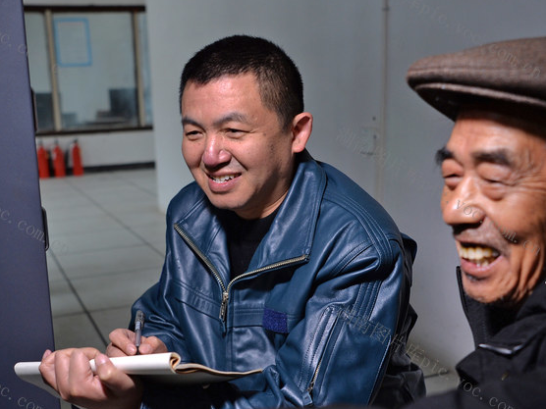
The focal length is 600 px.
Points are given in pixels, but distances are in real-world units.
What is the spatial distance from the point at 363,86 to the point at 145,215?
352 centimetres

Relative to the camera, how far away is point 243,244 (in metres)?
1.51

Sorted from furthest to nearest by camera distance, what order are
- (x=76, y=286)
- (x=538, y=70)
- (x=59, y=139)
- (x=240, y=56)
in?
(x=59, y=139)
(x=76, y=286)
(x=240, y=56)
(x=538, y=70)

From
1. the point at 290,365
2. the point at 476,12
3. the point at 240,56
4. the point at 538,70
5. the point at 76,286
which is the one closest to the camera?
the point at 538,70

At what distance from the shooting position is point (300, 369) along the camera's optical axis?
3.82 feet

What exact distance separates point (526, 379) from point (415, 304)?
229cm

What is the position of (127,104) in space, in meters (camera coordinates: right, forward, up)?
(-2.26, 9.23, 1.54)

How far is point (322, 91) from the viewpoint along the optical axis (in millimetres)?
3367

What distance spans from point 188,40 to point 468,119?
14.8 feet

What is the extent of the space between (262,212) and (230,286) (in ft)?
0.74

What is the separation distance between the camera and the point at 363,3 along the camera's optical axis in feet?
9.82

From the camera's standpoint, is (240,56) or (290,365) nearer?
(290,365)

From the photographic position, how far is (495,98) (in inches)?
34.0

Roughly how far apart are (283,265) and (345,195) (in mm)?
230

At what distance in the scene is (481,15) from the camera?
95.2 inches

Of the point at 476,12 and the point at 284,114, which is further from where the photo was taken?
the point at 476,12

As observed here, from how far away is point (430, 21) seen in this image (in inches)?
104

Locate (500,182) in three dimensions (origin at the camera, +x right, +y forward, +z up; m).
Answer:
(0.31, 0.86, 0.03)

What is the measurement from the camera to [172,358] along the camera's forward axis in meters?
0.96

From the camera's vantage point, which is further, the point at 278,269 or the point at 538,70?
the point at 278,269

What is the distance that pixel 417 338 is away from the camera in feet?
9.75

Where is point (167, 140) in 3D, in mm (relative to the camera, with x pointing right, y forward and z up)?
(-1004, 5652, 598)

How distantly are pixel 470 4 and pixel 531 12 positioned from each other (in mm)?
297
